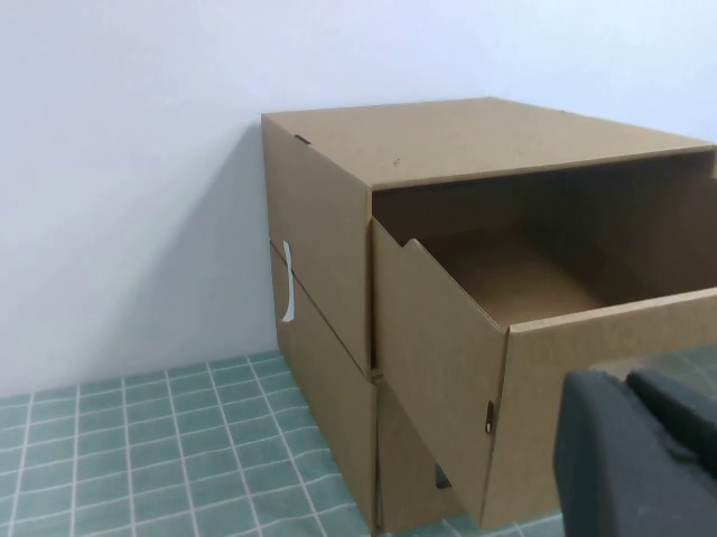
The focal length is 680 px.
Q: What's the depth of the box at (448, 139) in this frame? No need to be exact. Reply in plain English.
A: The box at (448, 139) sits about 54 centimeters away.
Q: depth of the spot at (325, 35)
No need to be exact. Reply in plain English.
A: 68 centimeters, roughly.
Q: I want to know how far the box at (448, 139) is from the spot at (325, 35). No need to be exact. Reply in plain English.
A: That's roughly 21 centimeters.
